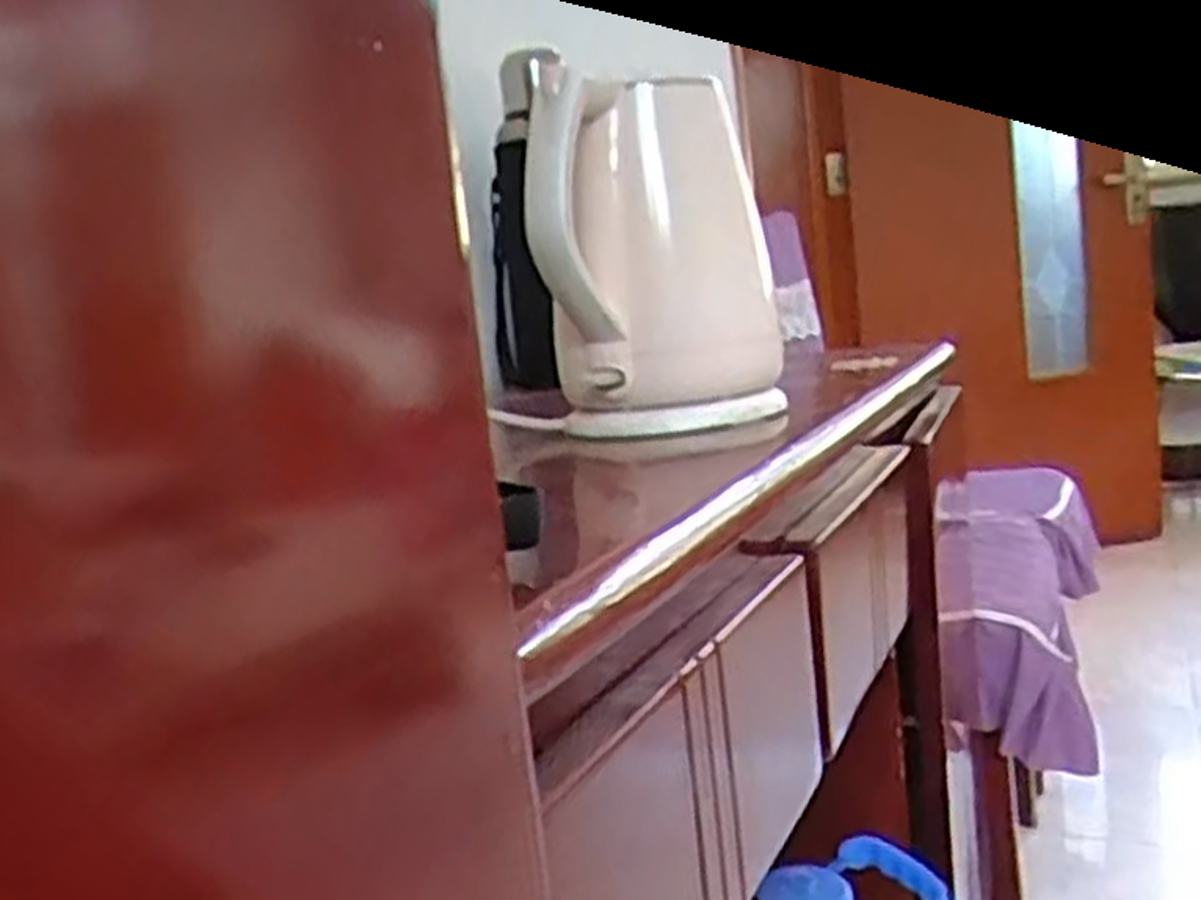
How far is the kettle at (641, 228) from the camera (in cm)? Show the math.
Endpoints: (568, 65), (631, 437)
Physical span ≈ 24.3 cm
Span in the image = sqrt((631 - 568)^2 + (437 - 65)^2) = 377 px
Focal length ≈ 1170 px
Distance = focal length * physical span / span in the image = 1170 * 24.3 / 377 = 75.4 cm
